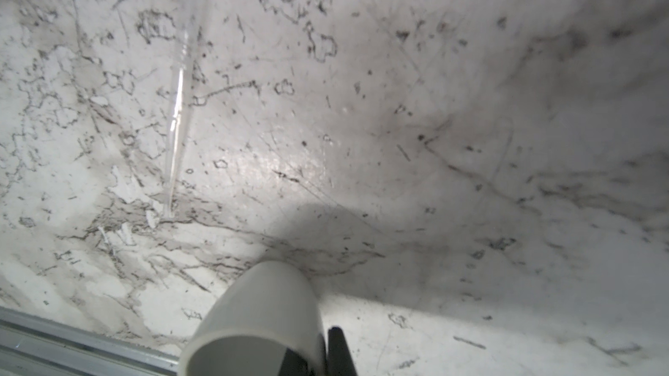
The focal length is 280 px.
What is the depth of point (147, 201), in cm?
11.8
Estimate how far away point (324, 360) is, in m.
0.083
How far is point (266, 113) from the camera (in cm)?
9.1
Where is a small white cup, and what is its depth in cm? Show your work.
Position in the image: (261, 320)
Edge pixels: (178, 363), (322, 333)
Apparent size = √((322 − 178)² + (363 − 333)²) = 147 px
True size ≈ 4.2 cm
Depth = focal length × true size / apparent size = 280 × 4.2 / 147 = 8.0 cm
